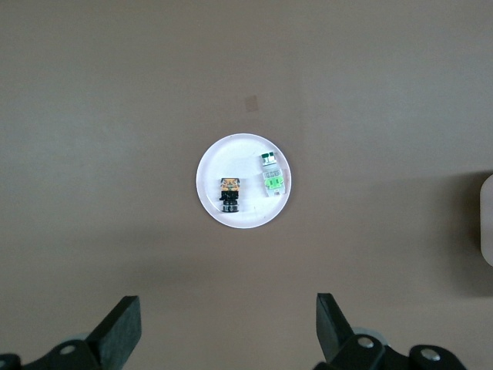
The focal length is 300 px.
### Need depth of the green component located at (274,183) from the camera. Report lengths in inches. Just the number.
22.3

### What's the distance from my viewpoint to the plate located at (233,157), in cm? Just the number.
59.2

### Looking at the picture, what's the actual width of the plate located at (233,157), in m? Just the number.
0.185

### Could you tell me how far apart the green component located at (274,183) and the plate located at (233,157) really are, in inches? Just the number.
3.8

